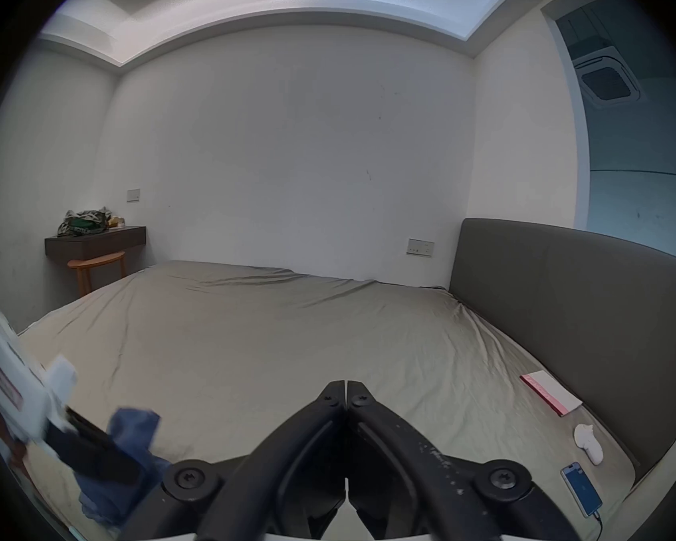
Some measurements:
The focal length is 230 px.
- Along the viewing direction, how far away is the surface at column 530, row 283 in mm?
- 672 mm, roughly.
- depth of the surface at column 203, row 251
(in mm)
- Looks like 1370 mm.
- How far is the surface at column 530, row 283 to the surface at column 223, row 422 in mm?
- Around 1057 mm.
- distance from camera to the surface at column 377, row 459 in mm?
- About 58 mm.
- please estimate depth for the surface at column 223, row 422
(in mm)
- I'd estimate 329 mm.
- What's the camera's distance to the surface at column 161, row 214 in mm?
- Roughly 1299 mm from the viewpoint.
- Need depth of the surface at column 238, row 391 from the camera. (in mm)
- Its depth is about 419 mm.
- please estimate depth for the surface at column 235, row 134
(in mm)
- It's 1198 mm away.
